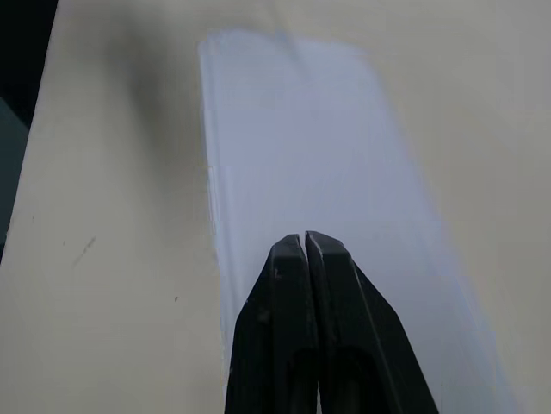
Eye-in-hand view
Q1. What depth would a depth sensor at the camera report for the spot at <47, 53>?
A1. 9.9 inches

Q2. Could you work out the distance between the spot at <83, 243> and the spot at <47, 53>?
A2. 6.6 inches

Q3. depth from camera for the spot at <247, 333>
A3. 2.5 inches

